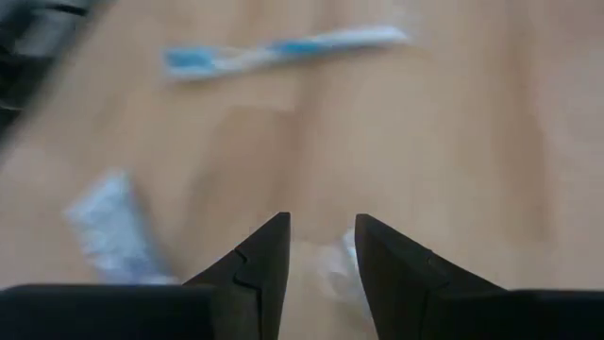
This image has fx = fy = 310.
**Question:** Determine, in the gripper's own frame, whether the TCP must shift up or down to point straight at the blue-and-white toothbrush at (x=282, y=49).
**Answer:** Move up.

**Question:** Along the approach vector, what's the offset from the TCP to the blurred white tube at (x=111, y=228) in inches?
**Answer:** 1.5 inches more.

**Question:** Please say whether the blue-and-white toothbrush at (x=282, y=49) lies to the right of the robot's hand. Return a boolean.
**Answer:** false

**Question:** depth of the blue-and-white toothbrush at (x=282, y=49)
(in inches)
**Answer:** About 8.0 inches from the camera.

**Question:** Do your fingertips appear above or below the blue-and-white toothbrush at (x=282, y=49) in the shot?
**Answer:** The fingertips appear below the blue-and-white toothbrush at (x=282, y=49) in the shot.

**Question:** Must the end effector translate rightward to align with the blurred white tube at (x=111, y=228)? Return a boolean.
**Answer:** false

